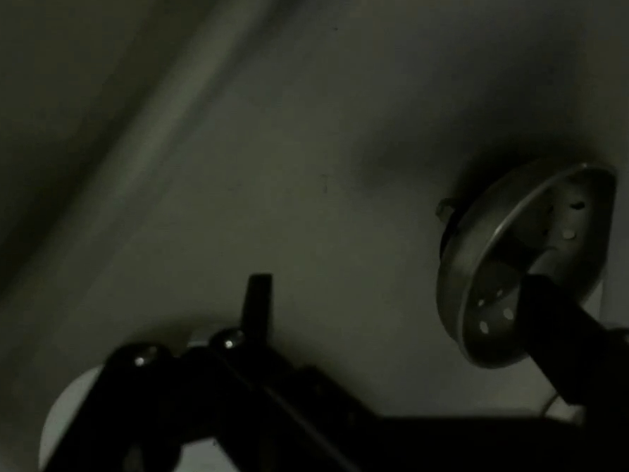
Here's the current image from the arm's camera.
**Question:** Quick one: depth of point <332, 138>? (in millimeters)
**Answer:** Point <332, 138> sits about 217mm away.

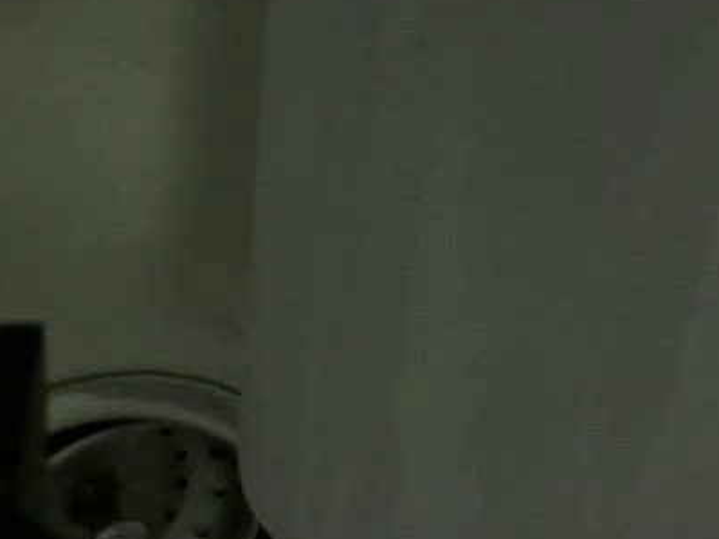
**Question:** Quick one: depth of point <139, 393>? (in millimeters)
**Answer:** Point <139, 393> sits about 295mm away.

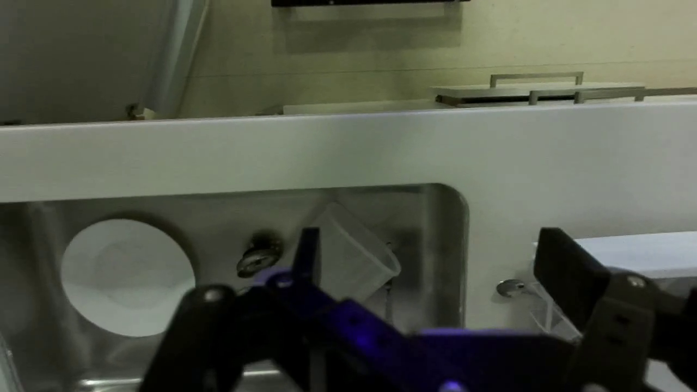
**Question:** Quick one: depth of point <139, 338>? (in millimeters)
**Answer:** Point <139, 338> sits about 780mm away.

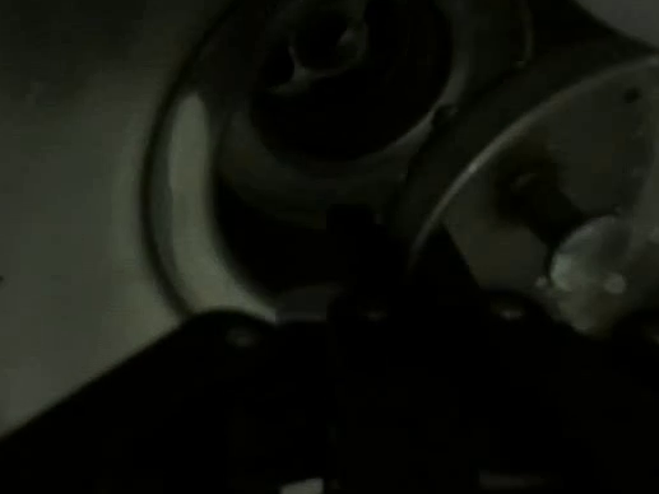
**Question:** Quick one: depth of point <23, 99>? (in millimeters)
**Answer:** Point <23, 99> sits about 146mm away.

